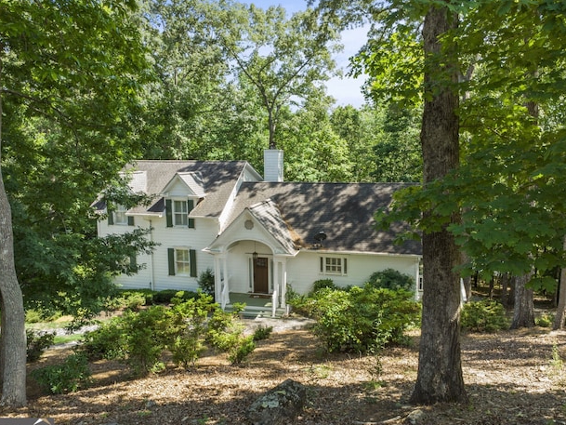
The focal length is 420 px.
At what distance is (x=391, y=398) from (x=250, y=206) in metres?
12.3

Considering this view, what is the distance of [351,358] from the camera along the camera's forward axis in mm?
9606

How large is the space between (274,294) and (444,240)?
40.9 ft

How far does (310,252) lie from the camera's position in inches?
740

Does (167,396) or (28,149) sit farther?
(28,149)

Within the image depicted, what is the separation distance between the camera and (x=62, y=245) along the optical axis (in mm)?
9200

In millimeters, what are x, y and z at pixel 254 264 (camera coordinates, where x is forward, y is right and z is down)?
(20109, -1388, 2512)

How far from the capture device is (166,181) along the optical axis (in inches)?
885

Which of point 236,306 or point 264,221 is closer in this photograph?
point 236,306

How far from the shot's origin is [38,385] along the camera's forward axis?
9.19m

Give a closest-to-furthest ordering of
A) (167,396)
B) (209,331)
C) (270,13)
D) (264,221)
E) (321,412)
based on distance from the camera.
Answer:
(321,412)
(167,396)
(209,331)
(264,221)
(270,13)

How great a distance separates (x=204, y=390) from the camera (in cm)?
758

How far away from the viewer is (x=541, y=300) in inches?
978

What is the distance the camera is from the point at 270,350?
38.1 ft

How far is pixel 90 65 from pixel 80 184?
11.4 ft

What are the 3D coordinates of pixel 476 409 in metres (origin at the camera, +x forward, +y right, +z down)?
(5.88, 2.74, 2.80)

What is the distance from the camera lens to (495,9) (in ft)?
15.8

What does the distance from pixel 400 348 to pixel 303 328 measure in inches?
213

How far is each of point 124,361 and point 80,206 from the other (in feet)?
12.9

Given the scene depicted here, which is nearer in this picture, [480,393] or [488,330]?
[480,393]

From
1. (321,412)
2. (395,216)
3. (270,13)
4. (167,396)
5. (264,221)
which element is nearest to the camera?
(395,216)

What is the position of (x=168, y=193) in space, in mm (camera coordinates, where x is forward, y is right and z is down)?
(20699, -5655, -916)

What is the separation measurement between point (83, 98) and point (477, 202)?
371 inches
